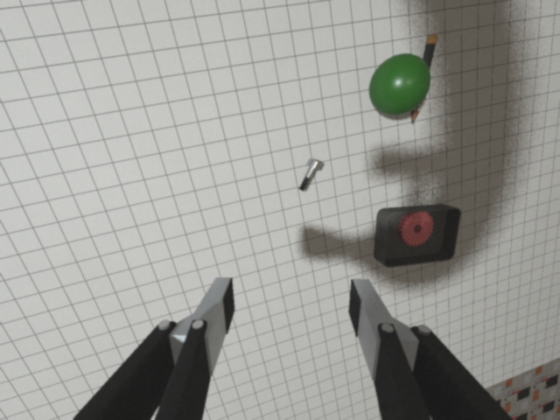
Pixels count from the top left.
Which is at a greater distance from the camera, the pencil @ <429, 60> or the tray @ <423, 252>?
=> the tray
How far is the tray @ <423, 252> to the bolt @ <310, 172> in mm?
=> 203 mm
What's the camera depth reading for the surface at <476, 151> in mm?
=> 326 mm
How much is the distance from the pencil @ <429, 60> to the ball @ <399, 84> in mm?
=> 84 mm
